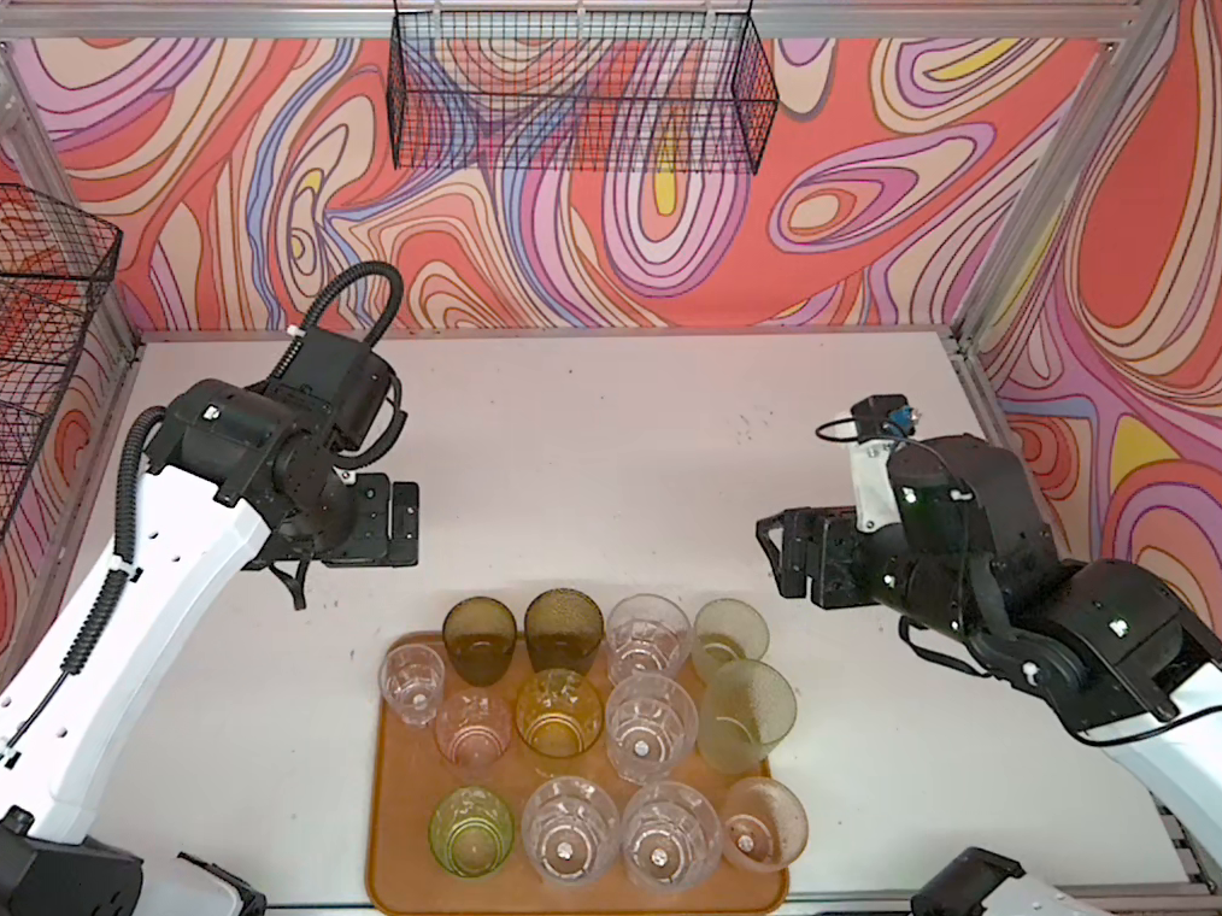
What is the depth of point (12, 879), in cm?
37.7
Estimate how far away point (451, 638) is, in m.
0.881
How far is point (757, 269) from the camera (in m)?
1.194
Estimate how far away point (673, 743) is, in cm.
86.2
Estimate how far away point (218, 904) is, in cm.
62.5
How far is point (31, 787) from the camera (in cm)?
39.8
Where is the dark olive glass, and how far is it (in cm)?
(562, 627), 90.7 cm
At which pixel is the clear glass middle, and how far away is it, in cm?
(644, 628), 90.5 cm
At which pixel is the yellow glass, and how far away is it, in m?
(559, 715), 0.879 m
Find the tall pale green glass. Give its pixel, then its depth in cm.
(746, 710), 87.6 cm
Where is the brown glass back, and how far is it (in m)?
(482, 636), 0.903 m
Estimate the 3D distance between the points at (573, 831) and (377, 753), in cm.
20.0
